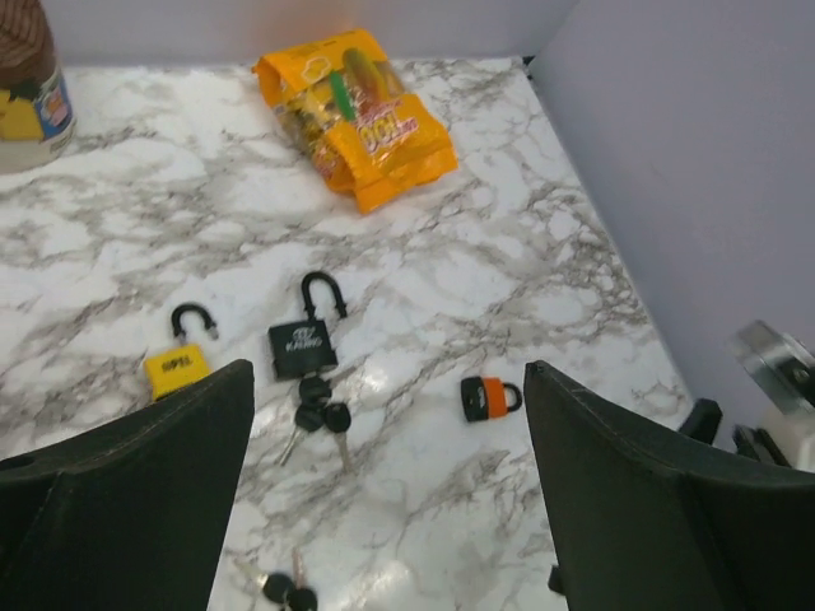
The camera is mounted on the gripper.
| lateral correction for the small orange padlock at 488,399 | right |
| the orange snack bag at 357,115 sideways distance from gripper | left 1.9 inches |
| end effector to the can at 26,75 axial | 11.0 inches |
| lateral move to align with the yellow padlock at 177,368 | left 7.1 inches |
| the can at 26,75 lateral offset from jaws | left 10.7 inches |
| measured fingertip distance to the black padlock at 303,344 | 12.3 inches |
| forward gap from the gripper tips along the tool axis to the orange snack bag at 357,115 | 15.8 inches |
